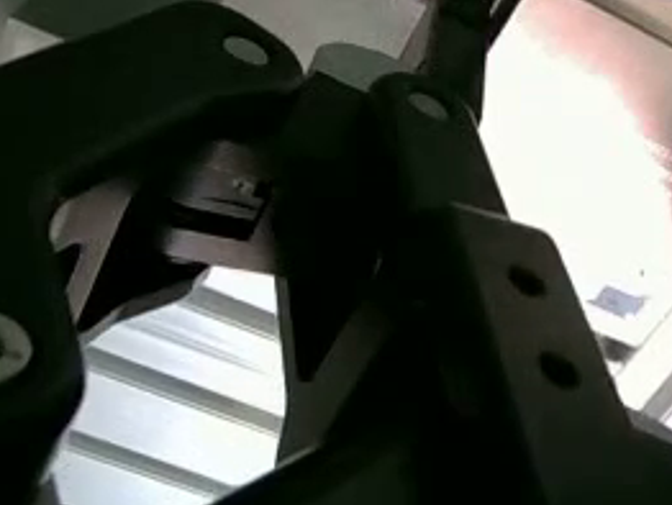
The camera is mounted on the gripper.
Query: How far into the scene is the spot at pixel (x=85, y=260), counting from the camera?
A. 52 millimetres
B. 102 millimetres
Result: B.
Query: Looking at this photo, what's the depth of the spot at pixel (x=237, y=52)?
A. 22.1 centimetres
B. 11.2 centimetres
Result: B.
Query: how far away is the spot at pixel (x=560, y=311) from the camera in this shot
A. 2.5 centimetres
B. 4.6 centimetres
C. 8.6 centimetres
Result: C.
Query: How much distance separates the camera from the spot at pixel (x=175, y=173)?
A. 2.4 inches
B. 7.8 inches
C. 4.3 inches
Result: C.
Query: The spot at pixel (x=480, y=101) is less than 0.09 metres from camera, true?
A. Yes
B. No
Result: B.
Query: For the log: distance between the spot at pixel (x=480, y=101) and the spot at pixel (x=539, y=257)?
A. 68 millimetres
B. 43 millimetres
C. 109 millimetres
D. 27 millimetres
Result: B.
